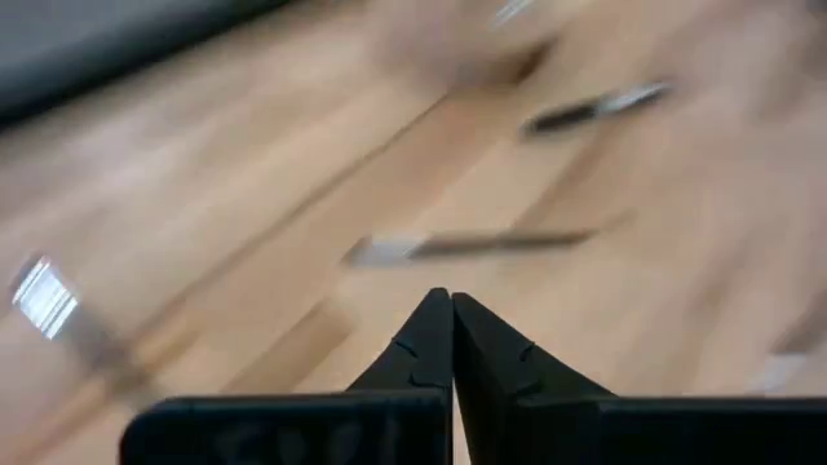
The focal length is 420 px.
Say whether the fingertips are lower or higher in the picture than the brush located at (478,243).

lower

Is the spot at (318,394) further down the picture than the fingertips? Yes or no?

yes

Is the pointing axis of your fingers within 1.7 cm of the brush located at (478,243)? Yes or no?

no

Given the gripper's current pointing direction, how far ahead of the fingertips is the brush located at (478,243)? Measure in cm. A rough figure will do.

11 cm

